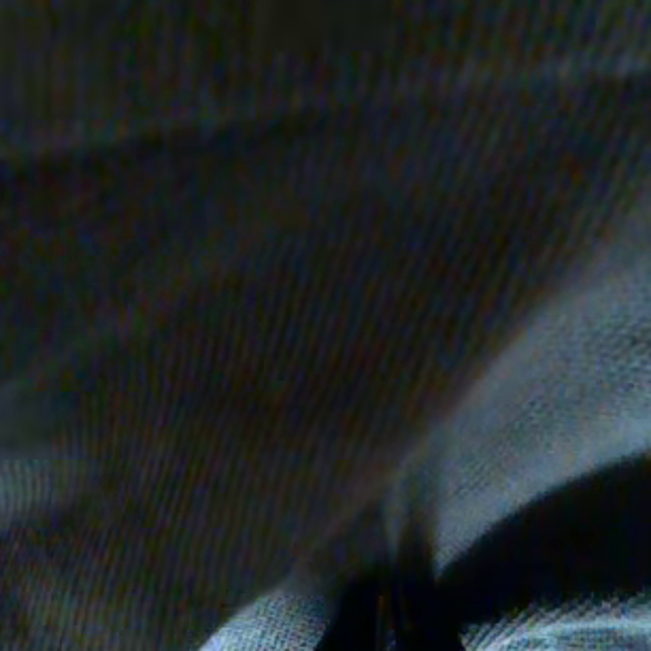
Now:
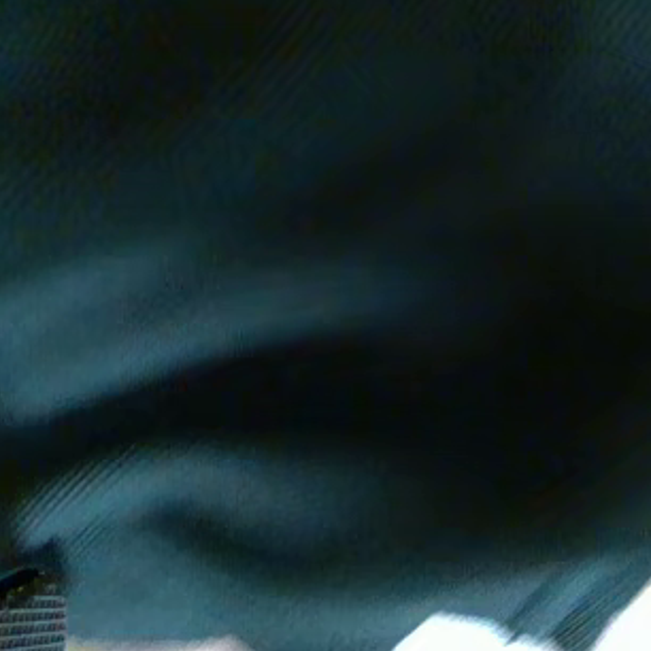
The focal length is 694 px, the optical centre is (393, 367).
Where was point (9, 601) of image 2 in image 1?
on the gripper
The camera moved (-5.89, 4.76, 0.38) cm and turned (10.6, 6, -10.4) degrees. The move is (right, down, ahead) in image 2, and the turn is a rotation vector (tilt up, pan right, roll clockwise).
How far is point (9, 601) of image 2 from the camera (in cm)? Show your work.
Match in image 1: it moves with the camera, so can't triangulate
Depth by eye: about 8.3 cm
